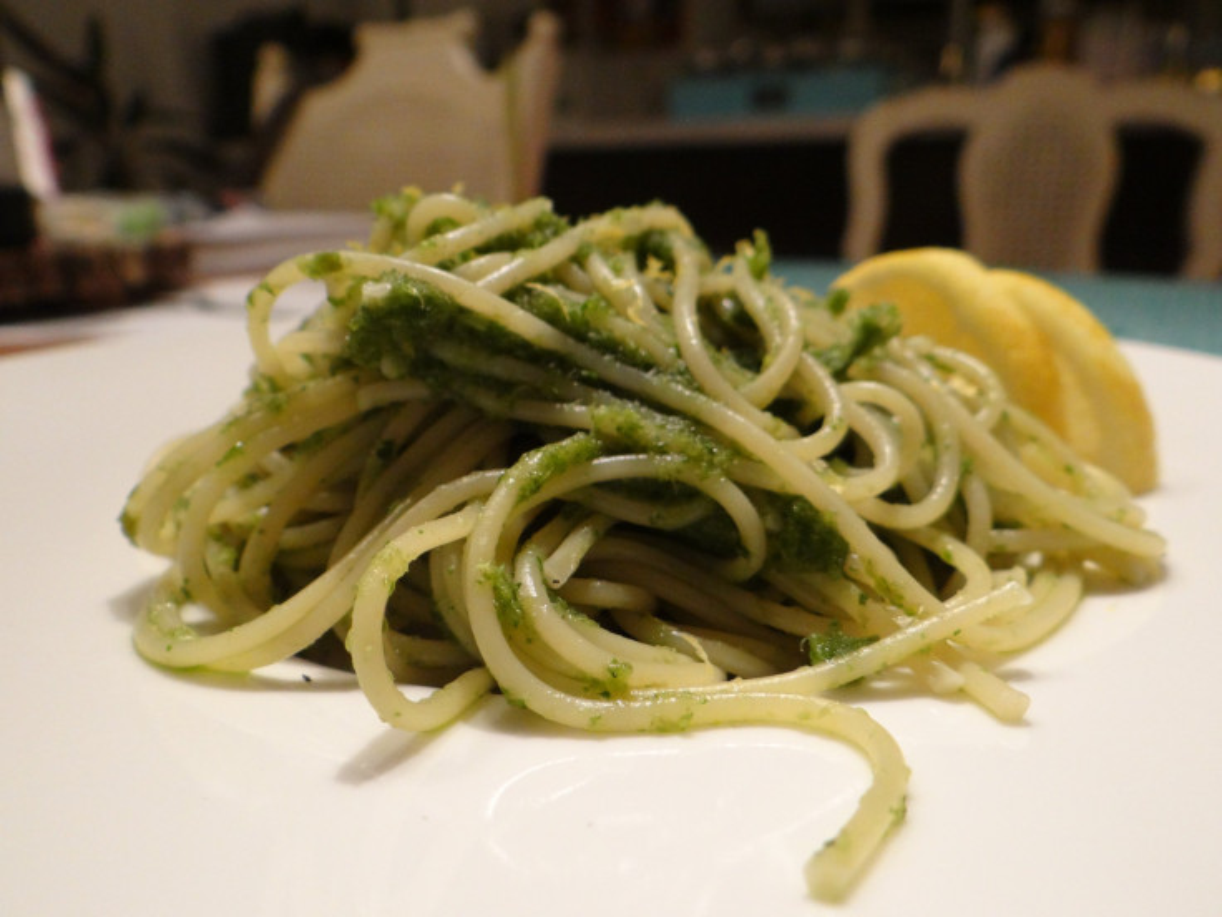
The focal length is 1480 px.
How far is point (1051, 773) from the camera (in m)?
0.52
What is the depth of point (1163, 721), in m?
0.55
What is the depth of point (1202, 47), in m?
2.89
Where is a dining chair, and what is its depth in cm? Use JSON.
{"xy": [419, 117], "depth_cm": 218.3}
